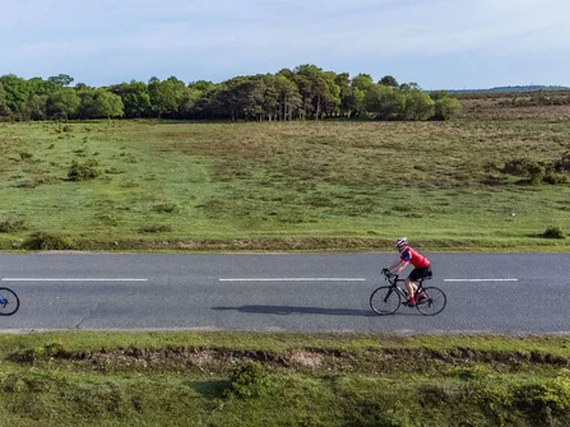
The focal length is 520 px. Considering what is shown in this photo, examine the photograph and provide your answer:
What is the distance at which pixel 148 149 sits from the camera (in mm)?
56477

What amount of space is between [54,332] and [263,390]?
5167 millimetres

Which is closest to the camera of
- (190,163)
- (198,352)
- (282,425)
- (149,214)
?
(282,425)

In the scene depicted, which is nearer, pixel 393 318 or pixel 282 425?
pixel 282 425

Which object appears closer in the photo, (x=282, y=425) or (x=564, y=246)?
(x=282, y=425)

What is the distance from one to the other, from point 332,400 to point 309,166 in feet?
118

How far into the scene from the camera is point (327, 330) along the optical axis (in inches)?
460

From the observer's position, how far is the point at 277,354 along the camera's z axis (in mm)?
10694

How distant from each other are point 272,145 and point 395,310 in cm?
4887

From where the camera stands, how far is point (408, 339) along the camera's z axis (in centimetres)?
1133

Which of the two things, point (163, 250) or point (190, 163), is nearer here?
point (163, 250)

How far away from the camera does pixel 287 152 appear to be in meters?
54.2

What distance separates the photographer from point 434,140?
65.4 meters

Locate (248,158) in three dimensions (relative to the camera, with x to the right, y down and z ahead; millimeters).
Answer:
(-3555, -5248, 49882)

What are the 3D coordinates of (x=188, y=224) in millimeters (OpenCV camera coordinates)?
(-4342, 512, 23194)

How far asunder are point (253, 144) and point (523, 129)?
136 feet

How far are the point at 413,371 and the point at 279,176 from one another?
29.6 meters

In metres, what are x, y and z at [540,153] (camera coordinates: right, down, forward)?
(23.98, -5.65, 50.59)

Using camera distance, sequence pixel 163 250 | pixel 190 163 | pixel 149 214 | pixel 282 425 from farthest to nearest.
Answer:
1. pixel 190 163
2. pixel 149 214
3. pixel 163 250
4. pixel 282 425

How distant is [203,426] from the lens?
876 cm

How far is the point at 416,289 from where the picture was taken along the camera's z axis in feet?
41.6

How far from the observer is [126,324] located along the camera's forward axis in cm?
1189

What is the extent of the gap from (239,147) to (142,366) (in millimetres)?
50283
